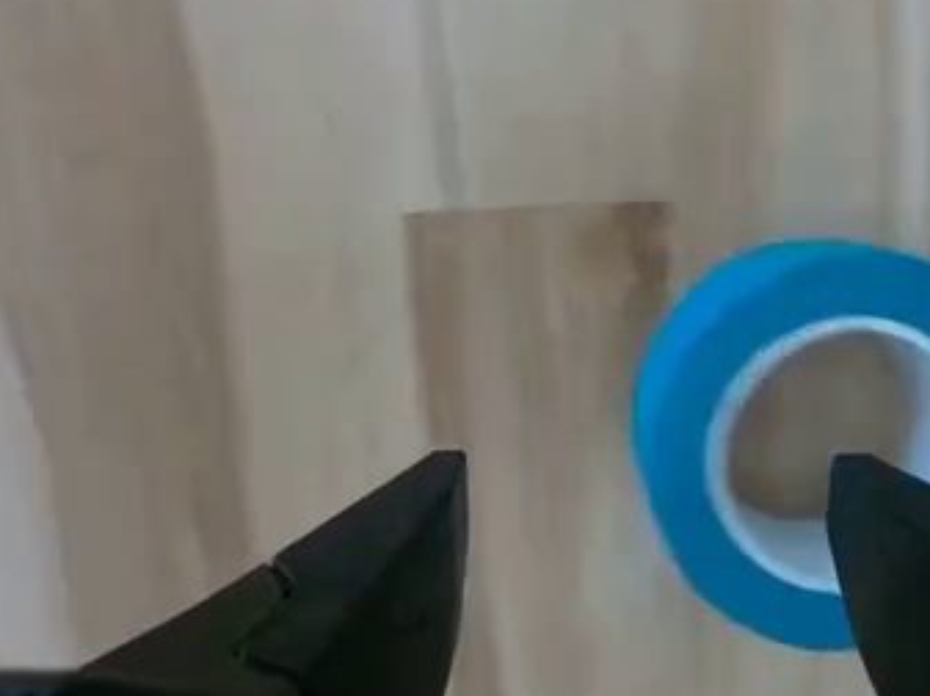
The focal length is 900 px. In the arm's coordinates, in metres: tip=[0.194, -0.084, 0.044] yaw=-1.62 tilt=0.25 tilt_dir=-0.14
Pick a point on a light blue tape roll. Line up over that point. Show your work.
Light blue tape roll: pixel (793, 294)
Going straight down, the gripper lands at: (631, 460)
Offset right in the image ≈ 0.023 m
Offset up in the image ≈ 0.026 m
Image right, in the arm's axes = (cos(yaw), sin(yaw)) = (cos(-1.62), sin(-1.62)) = (-0.049, -0.999)
Image up, in the arm's axes = (-sin(yaw), cos(yaw)) = (0.999, -0.049)
Move = offset right × image right + offset up × image up = 0.023 × (-0.049, -0.999) + 0.026 × (0.999, -0.049) = (0.025, -0.024) m
Goal = tip + move = (0.194, -0.084) + (0.025, -0.024) = (0.219, -0.108) m
Length of the move = √(0.025² + (-0.024)²) = 0.035 m
Lined up already (within 0.02 m)? 0.035 ≥ 0.02, so no
